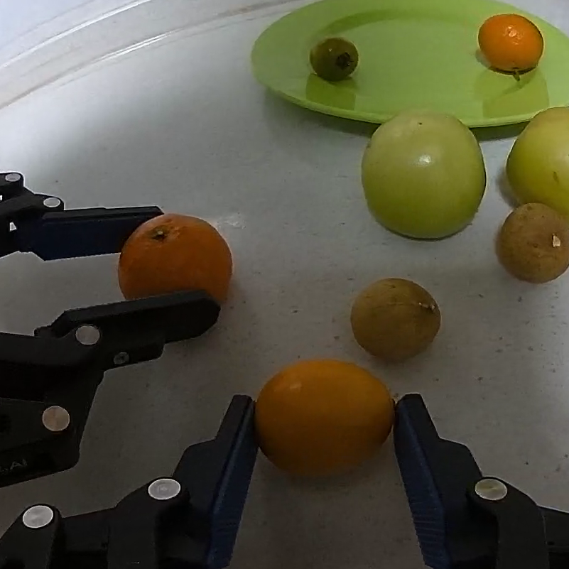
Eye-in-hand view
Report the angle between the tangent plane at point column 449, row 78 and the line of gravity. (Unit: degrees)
Roughly 90 degrees.
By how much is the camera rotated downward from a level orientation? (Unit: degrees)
Roughly 53 degrees.
